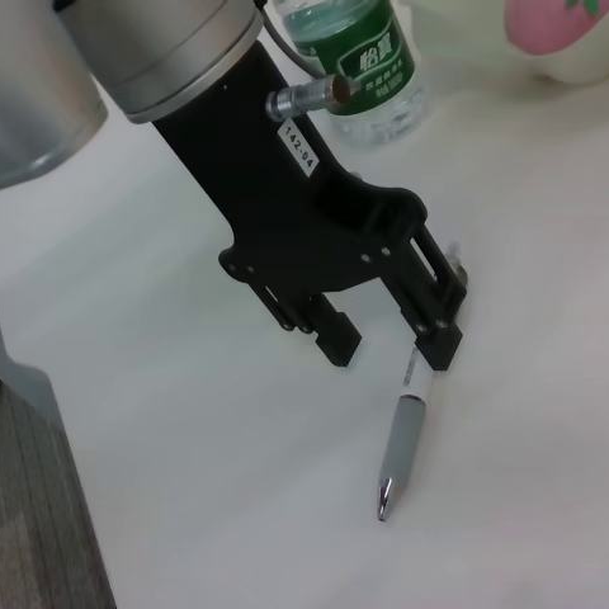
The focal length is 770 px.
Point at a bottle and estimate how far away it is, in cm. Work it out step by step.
Position in the image: (354, 38)
Endpoints: (328, 73), (404, 37)
Span in the image = √((404 - 328)² + (73 - 37)²) = 84 px
True span ≈ 4.8 cm
Depth = focal length × true span / span in the image = 770 × 4.8 / 84 = 44.0 cm
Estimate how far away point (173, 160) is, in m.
0.60
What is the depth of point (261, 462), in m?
0.36
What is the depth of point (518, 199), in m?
0.39
